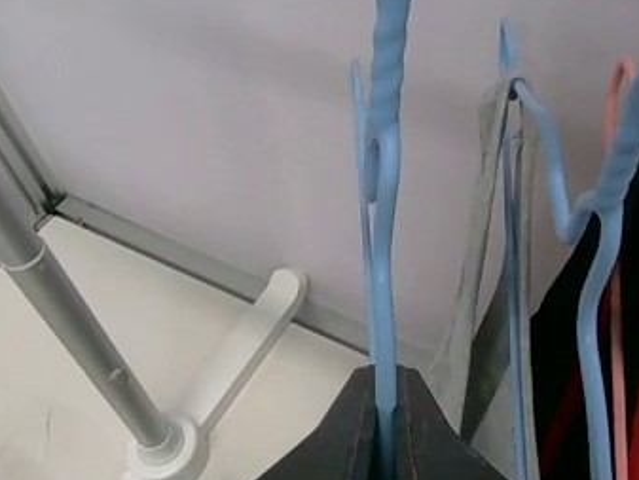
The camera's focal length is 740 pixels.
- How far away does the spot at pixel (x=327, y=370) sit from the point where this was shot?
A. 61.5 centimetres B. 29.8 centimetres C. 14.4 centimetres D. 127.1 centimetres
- A
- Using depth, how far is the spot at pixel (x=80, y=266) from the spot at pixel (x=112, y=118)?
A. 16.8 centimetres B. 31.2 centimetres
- A
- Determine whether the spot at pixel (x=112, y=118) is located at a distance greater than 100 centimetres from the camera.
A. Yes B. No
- B
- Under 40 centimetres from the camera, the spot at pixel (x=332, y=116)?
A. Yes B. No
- B
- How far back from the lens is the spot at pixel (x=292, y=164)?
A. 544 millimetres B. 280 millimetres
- A
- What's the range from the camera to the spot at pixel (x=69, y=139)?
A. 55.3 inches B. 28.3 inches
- B
